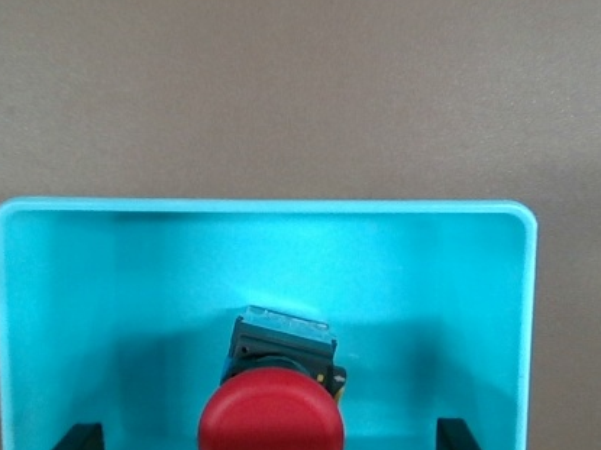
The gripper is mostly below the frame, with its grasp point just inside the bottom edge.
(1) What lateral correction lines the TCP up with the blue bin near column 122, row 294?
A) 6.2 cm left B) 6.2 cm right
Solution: A)
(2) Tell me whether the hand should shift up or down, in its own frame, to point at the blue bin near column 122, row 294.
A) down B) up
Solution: B)
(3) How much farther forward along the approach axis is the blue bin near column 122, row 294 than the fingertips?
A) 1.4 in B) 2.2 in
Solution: B)
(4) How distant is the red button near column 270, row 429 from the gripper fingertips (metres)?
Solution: 0.021 m
